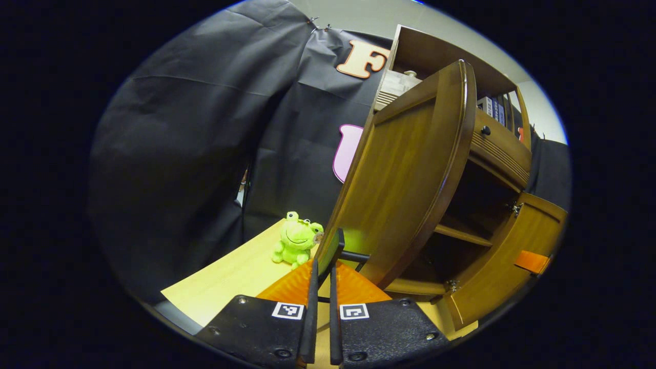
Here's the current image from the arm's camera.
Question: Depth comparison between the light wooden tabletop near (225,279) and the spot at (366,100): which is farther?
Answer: the spot at (366,100)

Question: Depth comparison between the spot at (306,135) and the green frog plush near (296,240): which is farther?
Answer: the spot at (306,135)

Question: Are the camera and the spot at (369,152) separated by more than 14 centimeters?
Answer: yes

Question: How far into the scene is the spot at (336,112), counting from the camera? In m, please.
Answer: 0.665 meters

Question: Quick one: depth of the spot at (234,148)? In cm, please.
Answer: 47.0 centimeters

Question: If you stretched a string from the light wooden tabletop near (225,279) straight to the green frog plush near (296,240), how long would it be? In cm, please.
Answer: 26.4 centimeters

